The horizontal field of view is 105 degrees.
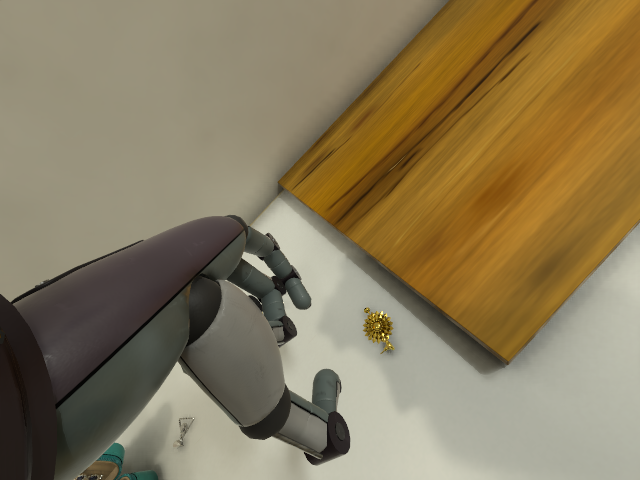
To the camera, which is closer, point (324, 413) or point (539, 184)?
point (324, 413)

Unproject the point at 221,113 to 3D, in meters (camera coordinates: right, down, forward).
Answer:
(-0.127, -0.163, 0.315)

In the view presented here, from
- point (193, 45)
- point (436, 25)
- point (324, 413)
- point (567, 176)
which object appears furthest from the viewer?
point (436, 25)

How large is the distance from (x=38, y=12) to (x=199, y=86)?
5.04 inches

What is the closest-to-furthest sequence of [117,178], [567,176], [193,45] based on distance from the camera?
[567,176] < [193,45] < [117,178]

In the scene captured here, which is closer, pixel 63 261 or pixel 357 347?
pixel 357 347

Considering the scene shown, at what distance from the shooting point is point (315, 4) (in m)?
0.312

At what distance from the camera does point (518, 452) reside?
13.8 centimetres

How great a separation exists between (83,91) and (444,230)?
37.2cm

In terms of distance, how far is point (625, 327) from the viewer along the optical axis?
0.141 metres

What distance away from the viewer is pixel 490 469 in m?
0.141

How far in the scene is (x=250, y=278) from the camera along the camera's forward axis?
15.4 cm

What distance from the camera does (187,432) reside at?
0.264 meters

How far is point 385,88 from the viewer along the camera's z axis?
370mm

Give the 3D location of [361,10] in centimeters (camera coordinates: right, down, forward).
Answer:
(5.8, -32.1, 34.3)

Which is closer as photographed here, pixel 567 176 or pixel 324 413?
pixel 324 413

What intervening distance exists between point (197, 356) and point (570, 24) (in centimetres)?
42.3

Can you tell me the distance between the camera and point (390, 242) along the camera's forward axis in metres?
0.230

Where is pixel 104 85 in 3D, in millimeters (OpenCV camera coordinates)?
(-220, -158, 251)

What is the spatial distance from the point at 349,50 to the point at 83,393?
17.67 inches

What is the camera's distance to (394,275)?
0.224 meters

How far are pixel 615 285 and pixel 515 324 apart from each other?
65 millimetres

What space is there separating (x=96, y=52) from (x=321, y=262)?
12.03 inches
